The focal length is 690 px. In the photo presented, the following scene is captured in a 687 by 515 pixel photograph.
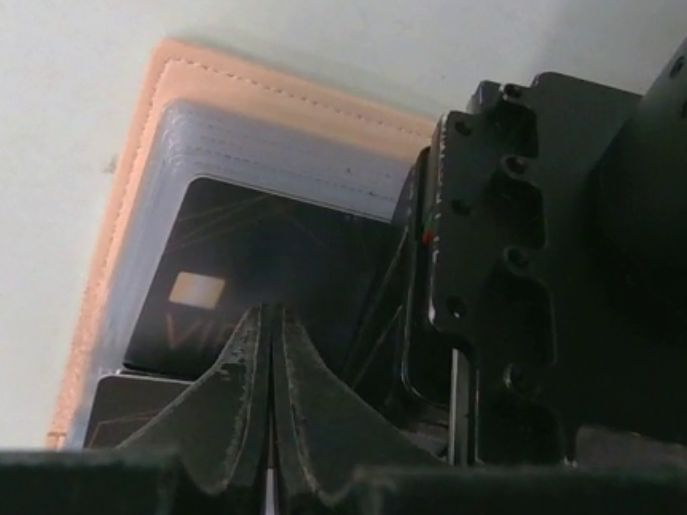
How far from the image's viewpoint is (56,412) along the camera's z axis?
16.7 cm

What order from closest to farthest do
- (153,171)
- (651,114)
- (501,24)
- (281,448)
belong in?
1. (281,448)
2. (651,114)
3. (153,171)
4. (501,24)

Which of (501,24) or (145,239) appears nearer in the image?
(145,239)

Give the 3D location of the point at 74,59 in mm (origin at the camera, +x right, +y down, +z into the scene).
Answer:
(-57, -42, 140)

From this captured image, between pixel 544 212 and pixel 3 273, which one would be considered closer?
pixel 544 212

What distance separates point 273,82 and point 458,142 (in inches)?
2.02

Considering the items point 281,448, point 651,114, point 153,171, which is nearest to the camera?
point 281,448

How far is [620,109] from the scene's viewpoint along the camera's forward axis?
0.438 ft

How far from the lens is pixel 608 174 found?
0.110m

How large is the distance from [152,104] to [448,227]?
7.3cm

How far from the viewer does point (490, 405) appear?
0.092 m

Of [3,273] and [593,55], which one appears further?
[593,55]

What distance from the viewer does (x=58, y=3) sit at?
0.134 meters

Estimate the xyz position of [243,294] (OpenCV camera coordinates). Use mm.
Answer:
(-23, 8, 157)

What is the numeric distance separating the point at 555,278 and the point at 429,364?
0.022m

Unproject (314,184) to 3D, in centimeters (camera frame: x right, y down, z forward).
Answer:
(-0.7, -1.6, 15.0)

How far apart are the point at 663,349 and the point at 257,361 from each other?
2.31 inches

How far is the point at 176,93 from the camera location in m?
0.142

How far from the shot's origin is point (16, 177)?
0.143 metres

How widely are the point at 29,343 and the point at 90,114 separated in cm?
5.7

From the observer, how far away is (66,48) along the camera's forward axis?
138mm

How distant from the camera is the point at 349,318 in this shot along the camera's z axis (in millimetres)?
169

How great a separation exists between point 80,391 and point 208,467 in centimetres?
10.9
